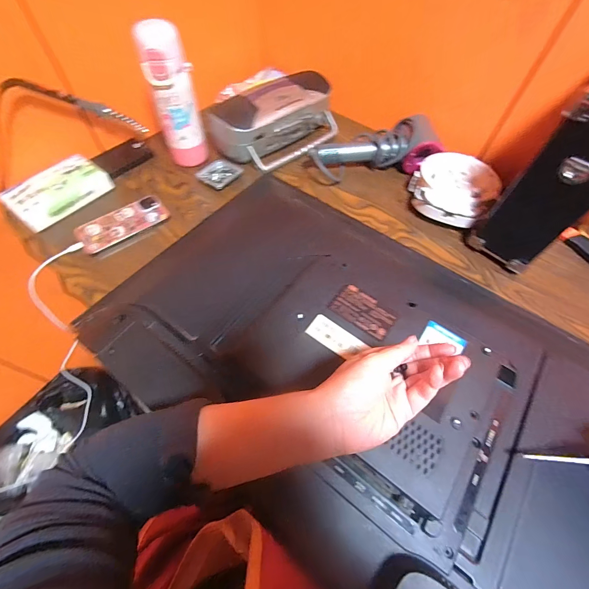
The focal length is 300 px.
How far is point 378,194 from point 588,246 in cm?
37.4

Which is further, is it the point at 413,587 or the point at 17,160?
the point at 17,160

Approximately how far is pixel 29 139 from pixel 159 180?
0.637 feet

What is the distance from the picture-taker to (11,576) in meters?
0.16

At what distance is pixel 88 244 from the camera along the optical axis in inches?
18.90

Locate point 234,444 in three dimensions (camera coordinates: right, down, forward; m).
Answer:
(-0.044, 0.111, 0.222)

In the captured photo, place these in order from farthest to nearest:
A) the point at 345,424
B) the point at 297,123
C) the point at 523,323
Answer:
1. the point at 297,123
2. the point at 523,323
3. the point at 345,424

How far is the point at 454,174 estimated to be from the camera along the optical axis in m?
0.54

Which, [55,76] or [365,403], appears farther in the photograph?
[55,76]

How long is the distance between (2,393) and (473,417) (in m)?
1.05

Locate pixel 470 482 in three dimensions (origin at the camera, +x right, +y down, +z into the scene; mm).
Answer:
(179, 191, 305)

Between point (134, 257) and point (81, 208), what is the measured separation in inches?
5.76

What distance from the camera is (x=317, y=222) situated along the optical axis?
0.49 m

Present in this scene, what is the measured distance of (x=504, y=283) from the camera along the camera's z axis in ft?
1.62

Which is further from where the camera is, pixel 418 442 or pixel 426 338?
pixel 426 338

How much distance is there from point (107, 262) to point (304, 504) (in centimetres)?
43.9

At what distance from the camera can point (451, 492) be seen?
287mm

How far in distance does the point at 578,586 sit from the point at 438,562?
13.6 cm

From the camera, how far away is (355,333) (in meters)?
0.36

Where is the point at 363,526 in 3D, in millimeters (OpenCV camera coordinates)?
(66, 222, 287)

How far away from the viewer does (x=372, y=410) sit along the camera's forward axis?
0.734 feet

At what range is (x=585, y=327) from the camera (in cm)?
46.1

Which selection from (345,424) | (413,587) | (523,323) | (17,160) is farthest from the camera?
(17,160)
